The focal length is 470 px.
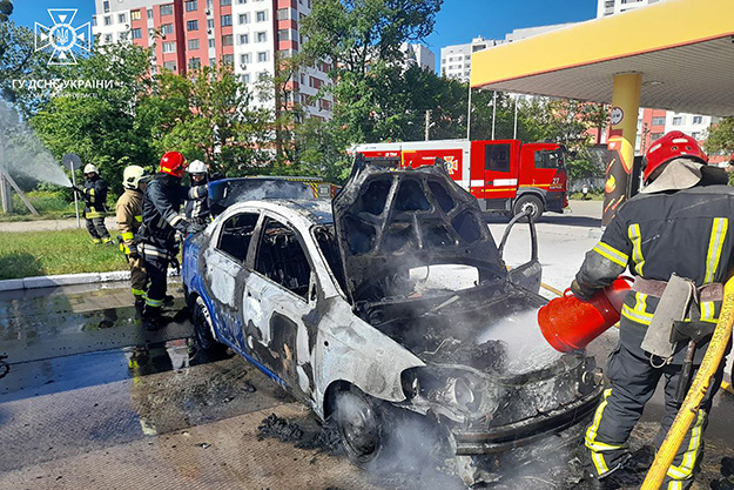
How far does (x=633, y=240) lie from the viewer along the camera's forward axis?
2.38 metres

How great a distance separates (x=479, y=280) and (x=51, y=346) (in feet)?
14.7

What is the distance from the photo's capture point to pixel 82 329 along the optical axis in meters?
5.50

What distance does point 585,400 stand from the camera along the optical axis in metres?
2.72

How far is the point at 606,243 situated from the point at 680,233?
33 centimetres

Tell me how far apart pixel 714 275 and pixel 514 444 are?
1273mm

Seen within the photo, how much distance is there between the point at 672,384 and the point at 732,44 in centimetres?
914

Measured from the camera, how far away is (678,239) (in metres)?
2.28

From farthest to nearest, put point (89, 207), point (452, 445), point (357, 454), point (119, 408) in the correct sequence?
point (89, 207) > point (119, 408) > point (357, 454) > point (452, 445)

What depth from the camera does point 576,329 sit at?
104 inches

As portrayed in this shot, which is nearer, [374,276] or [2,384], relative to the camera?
[374,276]

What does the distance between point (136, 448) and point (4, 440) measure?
3.13ft

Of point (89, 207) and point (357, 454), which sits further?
point (89, 207)

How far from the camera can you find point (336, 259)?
3.20m

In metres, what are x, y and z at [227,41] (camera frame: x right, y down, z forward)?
(-16.10, -23.41, 54.44)

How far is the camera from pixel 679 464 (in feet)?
7.93

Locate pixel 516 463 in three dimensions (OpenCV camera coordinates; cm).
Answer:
(81, 119, 258)

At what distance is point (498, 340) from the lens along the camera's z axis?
10.5ft

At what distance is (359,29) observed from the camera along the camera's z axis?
30453 millimetres

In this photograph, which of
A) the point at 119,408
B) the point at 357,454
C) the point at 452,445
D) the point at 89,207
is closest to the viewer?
the point at 452,445

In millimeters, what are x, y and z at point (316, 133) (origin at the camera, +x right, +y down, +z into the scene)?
(-2696, -5955, 25219)

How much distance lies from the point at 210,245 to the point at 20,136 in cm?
2688

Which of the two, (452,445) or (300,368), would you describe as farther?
(300,368)
